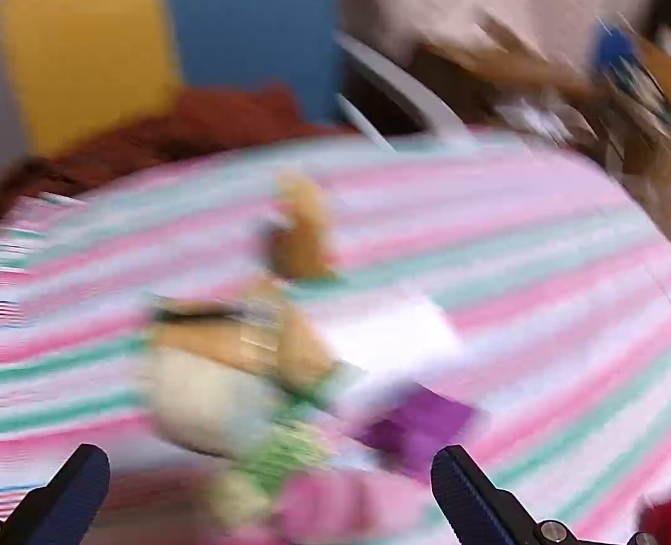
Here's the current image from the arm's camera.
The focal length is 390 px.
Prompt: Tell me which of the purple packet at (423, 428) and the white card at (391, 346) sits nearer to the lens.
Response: purple packet

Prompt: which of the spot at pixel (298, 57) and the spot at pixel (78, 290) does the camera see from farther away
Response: spot at pixel (298, 57)

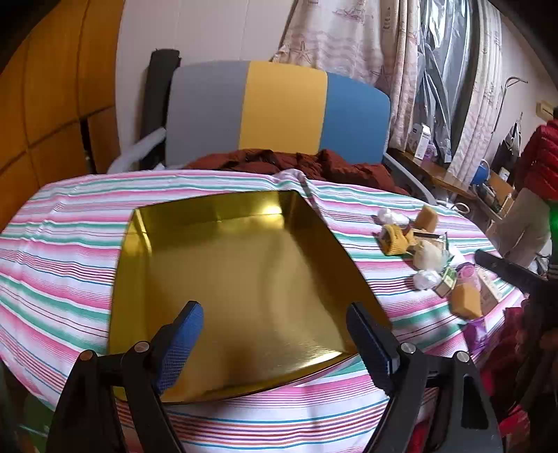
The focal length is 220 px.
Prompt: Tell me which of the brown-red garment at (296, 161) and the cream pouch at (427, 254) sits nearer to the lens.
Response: cream pouch

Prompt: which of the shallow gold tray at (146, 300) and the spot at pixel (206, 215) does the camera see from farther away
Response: spot at pixel (206, 215)

